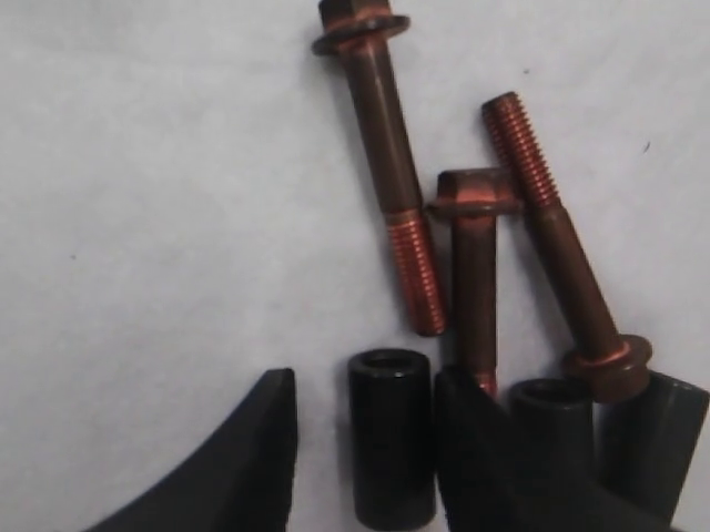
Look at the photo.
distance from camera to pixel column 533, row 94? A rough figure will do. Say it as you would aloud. one hundred twenty-eight millimetres
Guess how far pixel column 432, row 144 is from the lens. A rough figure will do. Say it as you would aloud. one hundred twenty-four millimetres
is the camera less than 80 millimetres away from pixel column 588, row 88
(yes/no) no
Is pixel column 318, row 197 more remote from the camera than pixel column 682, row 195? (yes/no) no
